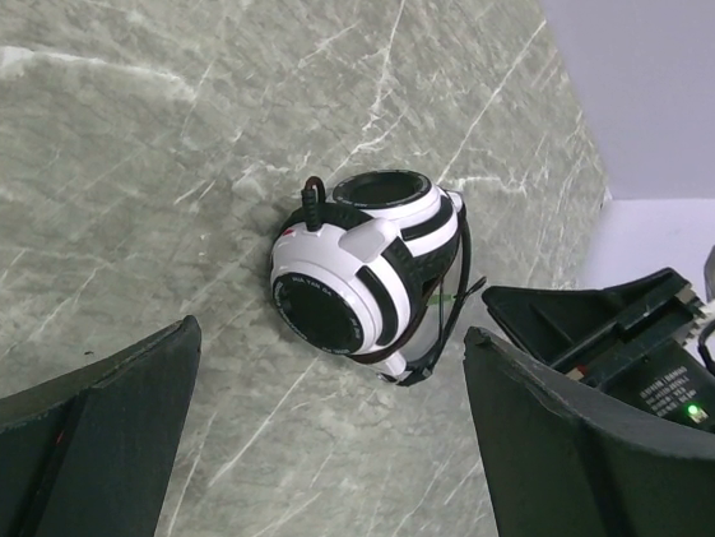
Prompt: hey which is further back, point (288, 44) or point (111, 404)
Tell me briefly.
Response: Of point (288, 44) and point (111, 404), the one farther from the camera is point (288, 44).

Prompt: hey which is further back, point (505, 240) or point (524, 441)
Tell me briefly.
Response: Of point (505, 240) and point (524, 441), the one farther from the camera is point (505, 240).

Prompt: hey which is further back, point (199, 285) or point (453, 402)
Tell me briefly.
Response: Of point (199, 285) and point (453, 402), the one farther from the camera is point (453, 402).

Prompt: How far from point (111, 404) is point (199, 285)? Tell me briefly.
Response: The actual distance between point (199, 285) and point (111, 404) is close to 21.6 centimeters.

